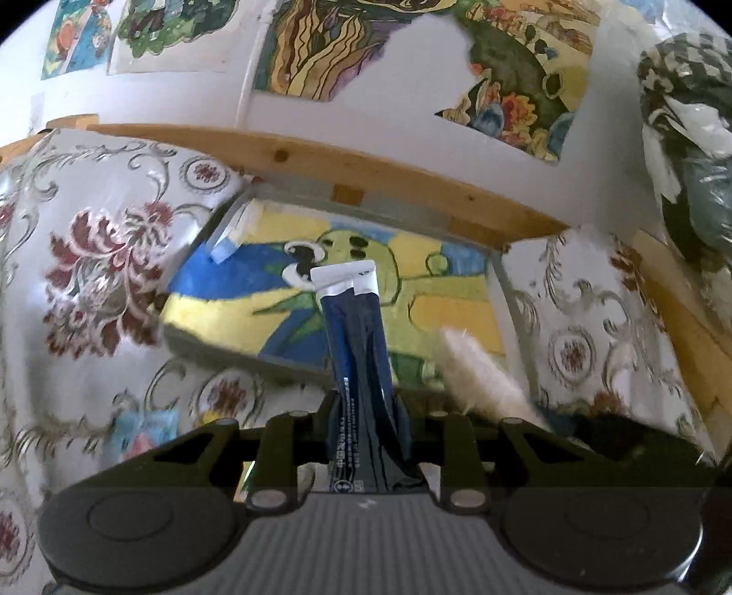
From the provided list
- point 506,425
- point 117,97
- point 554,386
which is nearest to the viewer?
point 506,425

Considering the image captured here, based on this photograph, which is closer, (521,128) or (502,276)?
(502,276)

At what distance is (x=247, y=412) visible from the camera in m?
0.26

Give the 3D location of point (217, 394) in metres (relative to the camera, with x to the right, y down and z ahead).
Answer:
(-0.128, 0.066, 0.263)

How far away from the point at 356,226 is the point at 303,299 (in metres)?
0.15

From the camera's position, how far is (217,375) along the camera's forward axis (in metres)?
0.27

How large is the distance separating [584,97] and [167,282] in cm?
69.8

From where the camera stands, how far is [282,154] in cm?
43.3

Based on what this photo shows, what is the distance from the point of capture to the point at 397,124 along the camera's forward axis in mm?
472

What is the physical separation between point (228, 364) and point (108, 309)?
0.453 ft

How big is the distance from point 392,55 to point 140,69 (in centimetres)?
44.0

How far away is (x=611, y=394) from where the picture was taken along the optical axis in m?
0.26

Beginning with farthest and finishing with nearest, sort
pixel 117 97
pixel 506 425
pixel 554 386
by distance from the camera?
pixel 117 97
pixel 554 386
pixel 506 425

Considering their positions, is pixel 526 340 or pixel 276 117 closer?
pixel 526 340

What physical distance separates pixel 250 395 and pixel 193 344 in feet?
0.22

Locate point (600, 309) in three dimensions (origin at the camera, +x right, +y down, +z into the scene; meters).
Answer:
(0.274, -0.009, 0.332)

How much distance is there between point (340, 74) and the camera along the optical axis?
0.42 metres

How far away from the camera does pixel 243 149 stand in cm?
42.2

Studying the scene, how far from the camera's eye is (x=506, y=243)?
51.2cm

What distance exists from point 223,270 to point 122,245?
0.12 m

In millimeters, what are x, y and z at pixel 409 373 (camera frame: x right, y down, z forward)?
(38, 53, 316)

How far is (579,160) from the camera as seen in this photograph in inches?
19.30

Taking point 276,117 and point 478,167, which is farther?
point 478,167
